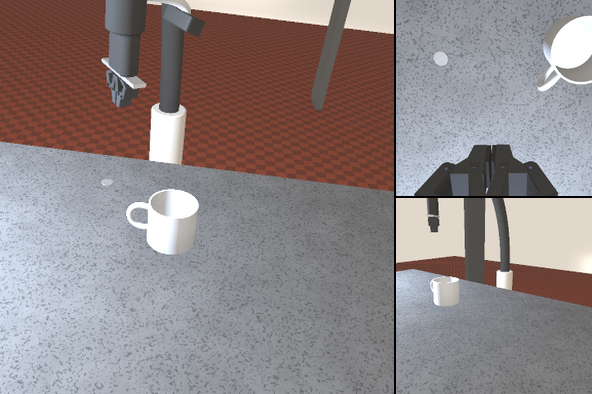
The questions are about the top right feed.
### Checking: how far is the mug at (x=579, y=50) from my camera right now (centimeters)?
approximately 31 centimeters

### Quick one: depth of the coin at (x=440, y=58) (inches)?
approximately 13 inches

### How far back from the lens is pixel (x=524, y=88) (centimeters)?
approximately 35 centimeters

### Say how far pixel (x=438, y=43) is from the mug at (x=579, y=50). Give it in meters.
approximately 0.22 meters

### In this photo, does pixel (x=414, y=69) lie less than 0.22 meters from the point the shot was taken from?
nope

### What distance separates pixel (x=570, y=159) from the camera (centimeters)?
approximately 39 centimeters

